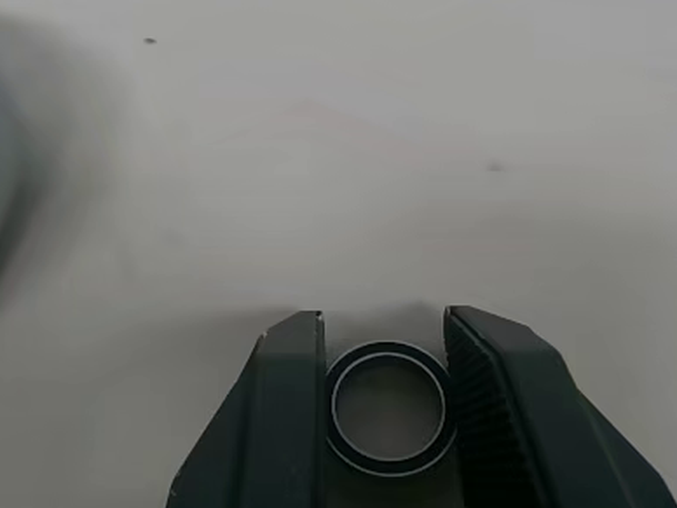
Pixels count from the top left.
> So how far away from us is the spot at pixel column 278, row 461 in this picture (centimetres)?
About 6.4 centimetres from the camera.
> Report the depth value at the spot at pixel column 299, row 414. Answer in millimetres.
Its depth is about 69 millimetres.
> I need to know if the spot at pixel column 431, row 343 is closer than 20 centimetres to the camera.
yes
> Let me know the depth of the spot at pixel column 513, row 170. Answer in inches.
Approximately 4.8 inches.
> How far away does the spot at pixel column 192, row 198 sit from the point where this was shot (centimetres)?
That's 11.9 centimetres.
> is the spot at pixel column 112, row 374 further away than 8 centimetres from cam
yes
